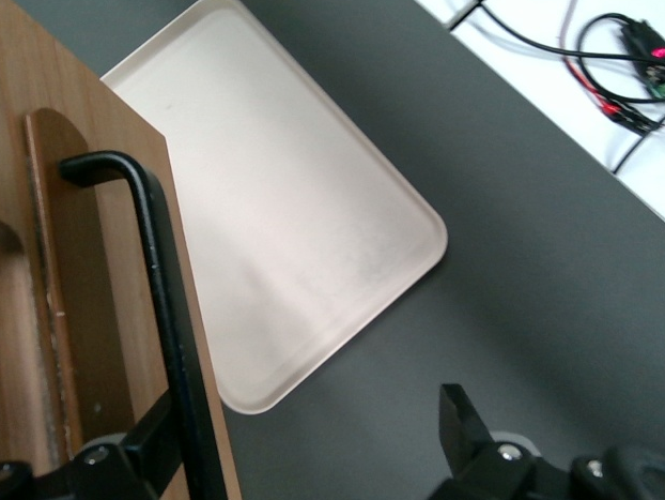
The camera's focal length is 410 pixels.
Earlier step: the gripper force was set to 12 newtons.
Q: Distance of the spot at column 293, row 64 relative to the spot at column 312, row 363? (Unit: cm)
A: 31
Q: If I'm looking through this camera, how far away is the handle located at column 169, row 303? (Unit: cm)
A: 13
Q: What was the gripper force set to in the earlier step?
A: 12 newtons
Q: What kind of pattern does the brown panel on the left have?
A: It has a wood-grain pattern.
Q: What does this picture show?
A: It shows a pale tray with rounded corners on a dark grey surface, partly covered by a wooden object with a black handle.
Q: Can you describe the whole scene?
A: A pale tray lies on a dark grey surface, with a wooden object and its black handle covering part of it on the left. Black and red cables sit on a white area at the top right. Black gripper parts show along the bottom edge.
